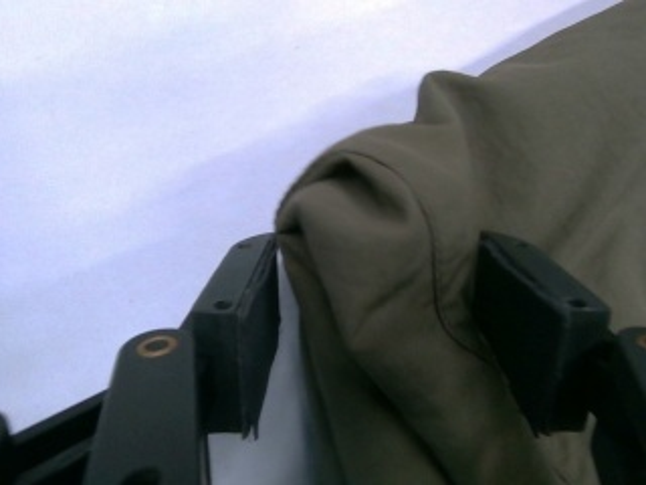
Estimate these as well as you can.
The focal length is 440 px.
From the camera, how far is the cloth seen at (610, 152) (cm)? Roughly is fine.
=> Depth: 14 centimeters.
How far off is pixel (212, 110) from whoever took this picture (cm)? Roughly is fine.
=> Its depth is about 13 centimeters.
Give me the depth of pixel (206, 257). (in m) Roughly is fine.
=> Roughly 0.12 meters.
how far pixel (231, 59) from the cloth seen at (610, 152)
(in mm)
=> My estimate is 125 millimeters.
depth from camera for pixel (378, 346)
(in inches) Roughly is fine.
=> 3 inches from the camera.
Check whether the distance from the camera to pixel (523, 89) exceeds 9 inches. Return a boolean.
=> false
